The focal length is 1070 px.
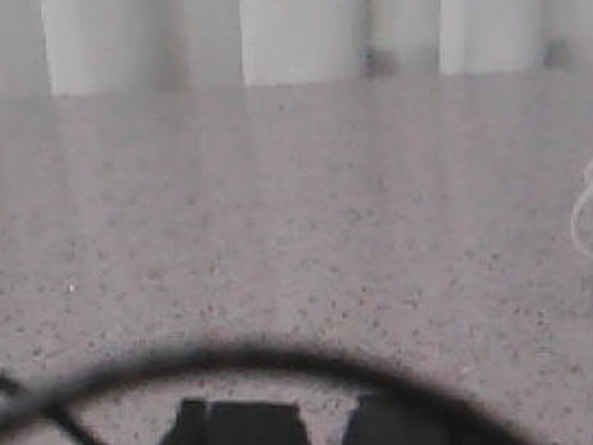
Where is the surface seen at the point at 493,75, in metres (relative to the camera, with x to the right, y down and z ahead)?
(0.129, -0.096, 0.693)

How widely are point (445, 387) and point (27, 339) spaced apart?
0.15 meters

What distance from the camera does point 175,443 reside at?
0.342 feet

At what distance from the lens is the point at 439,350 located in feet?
1.14

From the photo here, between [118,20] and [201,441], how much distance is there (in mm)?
644

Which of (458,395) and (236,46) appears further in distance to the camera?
(236,46)

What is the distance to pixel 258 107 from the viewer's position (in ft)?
2.15

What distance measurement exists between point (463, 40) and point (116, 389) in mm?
432

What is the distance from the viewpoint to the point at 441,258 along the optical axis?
41.6 cm

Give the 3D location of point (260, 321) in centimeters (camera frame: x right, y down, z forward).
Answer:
(-1.3, 3.5, 37.6)

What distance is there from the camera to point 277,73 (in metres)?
0.71

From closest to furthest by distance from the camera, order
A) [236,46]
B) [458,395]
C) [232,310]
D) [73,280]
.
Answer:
[458,395] → [232,310] → [73,280] → [236,46]

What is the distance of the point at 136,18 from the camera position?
727mm

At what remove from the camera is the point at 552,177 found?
492 millimetres

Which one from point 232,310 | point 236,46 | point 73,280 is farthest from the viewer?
point 236,46

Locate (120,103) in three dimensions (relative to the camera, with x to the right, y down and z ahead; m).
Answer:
(-0.113, -0.077, 0.696)

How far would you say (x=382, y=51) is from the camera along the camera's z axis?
748mm

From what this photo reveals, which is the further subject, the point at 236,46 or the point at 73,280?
the point at 236,46

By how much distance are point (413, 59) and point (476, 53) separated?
70 millimetres

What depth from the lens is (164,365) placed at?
342mm

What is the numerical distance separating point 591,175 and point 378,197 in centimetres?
10.0

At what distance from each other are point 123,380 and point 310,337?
66 mm
